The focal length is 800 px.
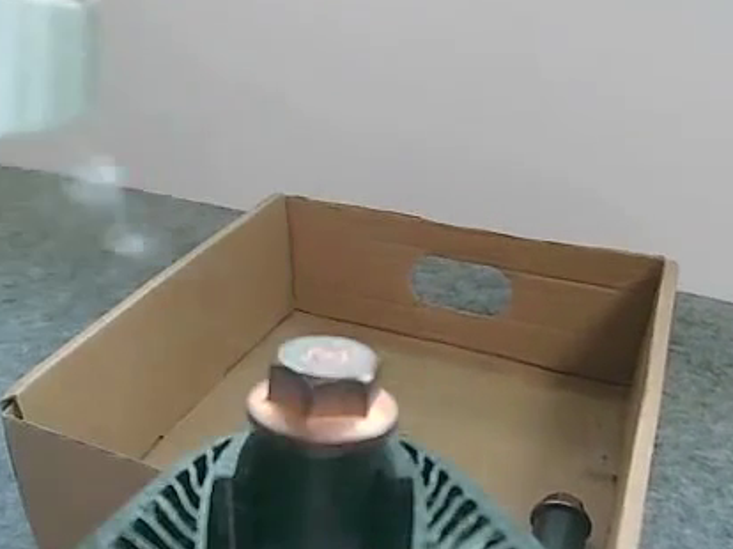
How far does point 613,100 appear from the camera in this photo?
0.41m

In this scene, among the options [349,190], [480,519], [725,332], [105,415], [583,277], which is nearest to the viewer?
[480,519]

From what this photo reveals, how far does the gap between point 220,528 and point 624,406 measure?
28.5 centimetres

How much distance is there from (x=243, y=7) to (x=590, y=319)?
0.27 m

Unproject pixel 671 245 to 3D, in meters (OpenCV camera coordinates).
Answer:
(0.168, -0.016, 0.433)

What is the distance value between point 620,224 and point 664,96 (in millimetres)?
73

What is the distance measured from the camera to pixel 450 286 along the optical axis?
439mm

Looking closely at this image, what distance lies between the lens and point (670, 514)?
0.966 feet

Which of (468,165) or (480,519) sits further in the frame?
(468,165)

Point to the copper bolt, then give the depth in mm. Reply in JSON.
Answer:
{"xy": [324, 385], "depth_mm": 107}

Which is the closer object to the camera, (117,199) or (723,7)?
(723,7)

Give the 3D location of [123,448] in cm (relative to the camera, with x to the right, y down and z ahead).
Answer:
(-8.7, 6.3, 29.2)

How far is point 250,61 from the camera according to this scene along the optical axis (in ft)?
1.60

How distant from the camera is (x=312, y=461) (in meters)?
0.11

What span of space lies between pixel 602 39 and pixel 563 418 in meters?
0.19

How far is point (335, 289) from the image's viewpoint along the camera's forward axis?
406 mm

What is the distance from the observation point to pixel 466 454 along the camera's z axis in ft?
1.06

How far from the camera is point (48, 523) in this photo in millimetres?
253
